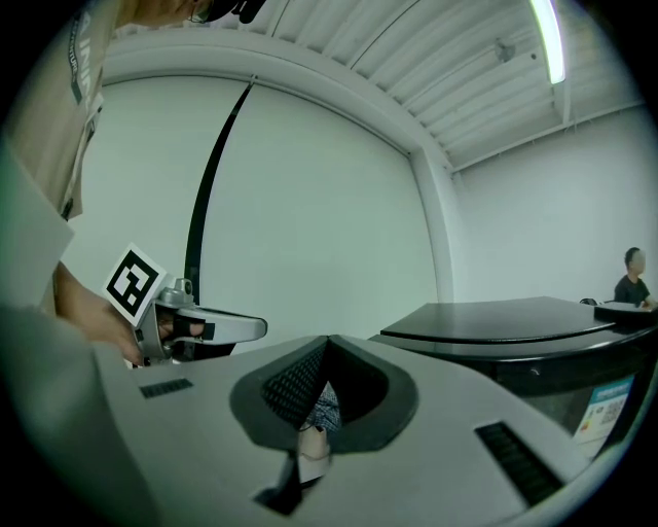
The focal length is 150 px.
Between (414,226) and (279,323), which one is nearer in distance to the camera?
(279,323)

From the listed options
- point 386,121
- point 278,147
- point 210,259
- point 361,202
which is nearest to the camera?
point 210,259

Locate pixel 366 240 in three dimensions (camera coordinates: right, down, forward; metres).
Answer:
(0.231, -0.125, 0.975)

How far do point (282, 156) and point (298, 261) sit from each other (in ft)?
2.025

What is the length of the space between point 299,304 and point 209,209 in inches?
24.19

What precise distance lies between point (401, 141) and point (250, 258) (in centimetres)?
184.9

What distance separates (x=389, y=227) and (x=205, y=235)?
1.126 m

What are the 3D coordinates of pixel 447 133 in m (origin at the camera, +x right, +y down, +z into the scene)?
(1.500, -1.621, 1.365)

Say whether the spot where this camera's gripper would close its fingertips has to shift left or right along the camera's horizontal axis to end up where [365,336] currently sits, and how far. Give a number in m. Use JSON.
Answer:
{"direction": "right", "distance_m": 0.217}

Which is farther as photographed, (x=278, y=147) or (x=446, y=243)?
(x=446, y=243)

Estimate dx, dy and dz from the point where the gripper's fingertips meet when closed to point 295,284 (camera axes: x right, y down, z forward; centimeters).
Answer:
(-16.1, 6.6, 62.5)

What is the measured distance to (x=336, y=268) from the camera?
2.771 feet

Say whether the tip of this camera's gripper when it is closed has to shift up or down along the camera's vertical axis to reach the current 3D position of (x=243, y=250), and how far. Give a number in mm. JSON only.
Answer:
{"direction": "up", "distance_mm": 95}

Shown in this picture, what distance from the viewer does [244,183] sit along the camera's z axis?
66.9cm

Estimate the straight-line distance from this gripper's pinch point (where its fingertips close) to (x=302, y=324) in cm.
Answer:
67.7

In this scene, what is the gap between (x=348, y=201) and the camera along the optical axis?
95.4 centimetres

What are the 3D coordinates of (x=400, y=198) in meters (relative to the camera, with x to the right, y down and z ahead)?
(0.615, -0.544, 1.248)

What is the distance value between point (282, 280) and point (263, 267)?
4.15 inches

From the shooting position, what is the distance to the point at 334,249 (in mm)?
856

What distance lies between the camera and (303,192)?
81.6cm

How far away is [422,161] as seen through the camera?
140.5cm

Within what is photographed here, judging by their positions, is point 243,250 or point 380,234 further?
point 380,234

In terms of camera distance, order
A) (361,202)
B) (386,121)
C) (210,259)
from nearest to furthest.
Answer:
(210,259) → (361,202) → (386,121)

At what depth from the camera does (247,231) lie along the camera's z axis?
659 mm

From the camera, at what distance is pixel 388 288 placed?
3.293 ft

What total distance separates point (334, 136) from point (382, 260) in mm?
1002

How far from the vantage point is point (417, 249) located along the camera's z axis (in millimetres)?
1245
